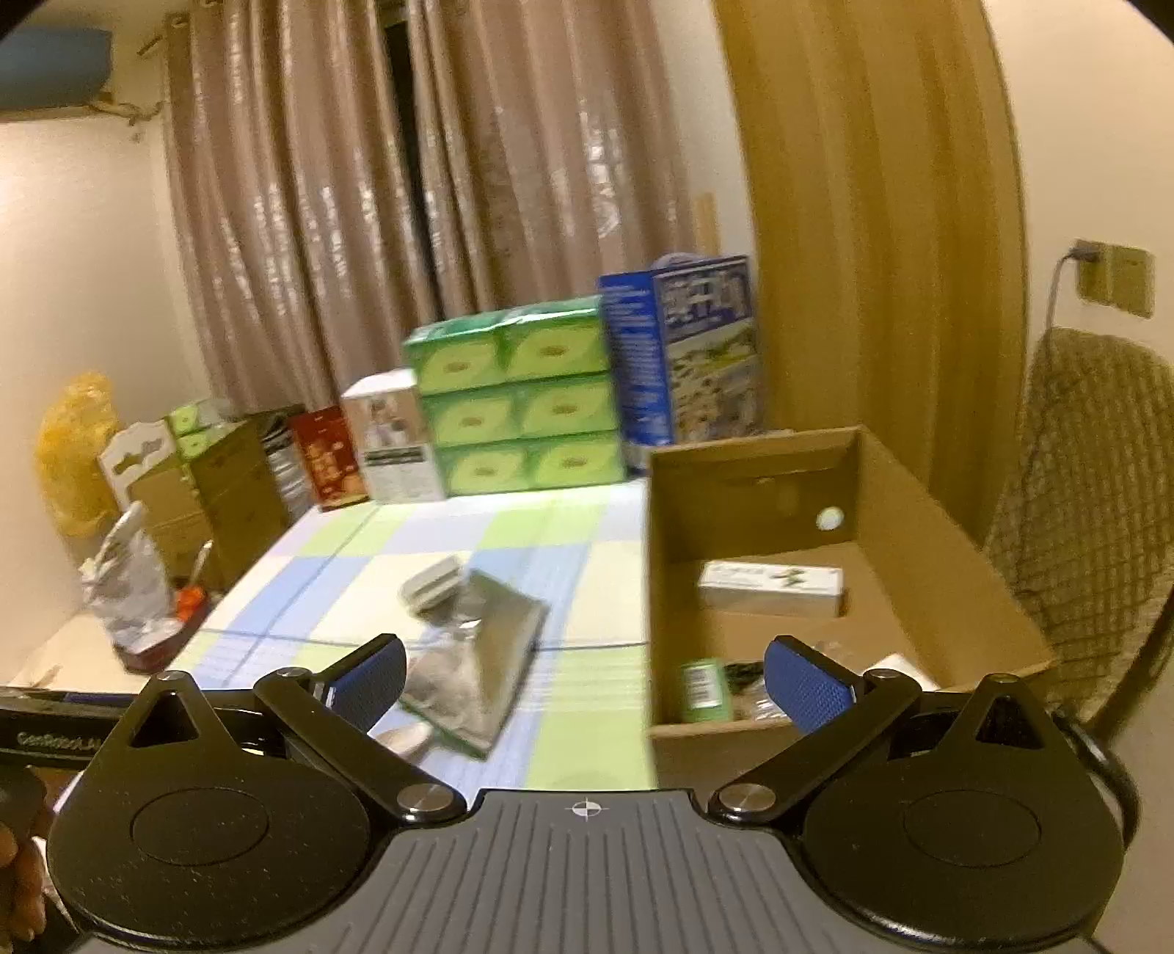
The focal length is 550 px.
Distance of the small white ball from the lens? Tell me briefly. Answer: 53.2 cm from the camera.
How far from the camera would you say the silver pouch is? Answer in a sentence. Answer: It's 42.1 cm away.
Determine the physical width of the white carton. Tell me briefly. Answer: Close to 4.5 cm.
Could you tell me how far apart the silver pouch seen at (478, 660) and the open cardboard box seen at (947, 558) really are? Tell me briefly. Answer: Around 36.2 cm, point to point.
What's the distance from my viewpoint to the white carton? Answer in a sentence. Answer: The depth is 46.2 cm.
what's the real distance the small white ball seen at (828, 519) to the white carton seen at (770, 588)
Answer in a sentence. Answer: That's roughly 12.7 cm.
